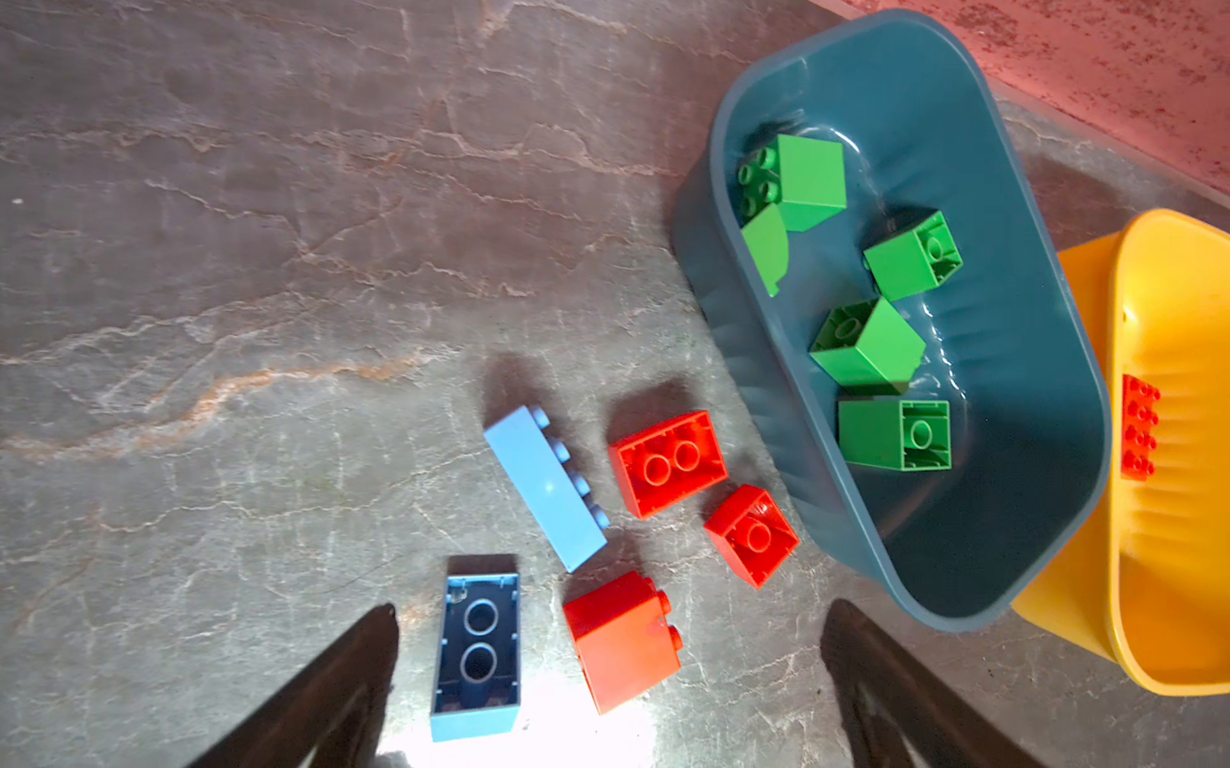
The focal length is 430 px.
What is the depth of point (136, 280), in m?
0.165
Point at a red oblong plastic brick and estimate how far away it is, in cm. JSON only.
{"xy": [668, 462], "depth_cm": 19.8}
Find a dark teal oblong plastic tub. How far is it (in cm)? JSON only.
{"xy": [881, 86], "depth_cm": 22.5}
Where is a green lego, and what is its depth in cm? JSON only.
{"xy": [916, 260], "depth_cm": 23.2}
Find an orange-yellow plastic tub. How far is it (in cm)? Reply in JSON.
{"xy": [1095, 609], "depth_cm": 22.1}
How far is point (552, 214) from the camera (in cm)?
21.2
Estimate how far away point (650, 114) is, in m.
0.230
